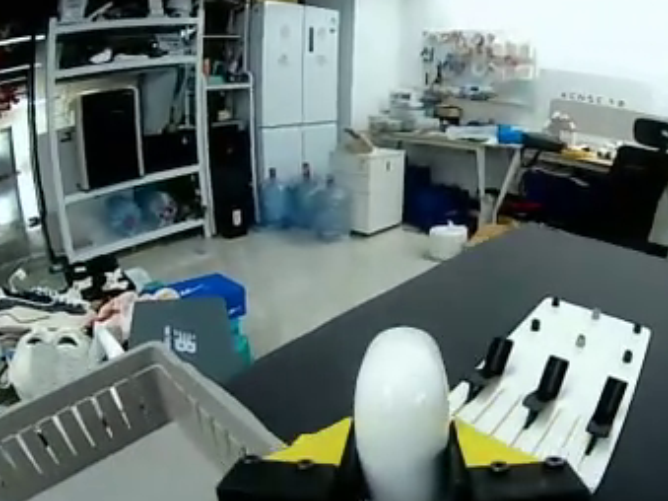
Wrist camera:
Q1. Looking at this photo, is the spot at pixel (180, 442) farther from the camera than the white earbud case at (400, 421)?
A: Yes
B: No
A1. A: Yes

Q2. Need to know how much deeper the spot at pixel (627, 448) is than the spot at pixel (414, 385).
A: 8.0 cm
B: 15.7 cm
A2. B: 15.7 cm

Q3. Any idea how far the white earbud case at (400, 421) is from the spot at pixel (105, 450)?
A: 19.3 cm
B: 32.6 cm
C: 54.9 cm
D: 92.5 cm
A3. B: 32.6 cm

Q4. What depth would a depth sensor at the camera report for the spot at pixel (499, 164)?
A: 142.7 cm
B: 686.9 cm
C: 313.1 cm
D: 1506.8 cm
A4. C: 313.1 cm

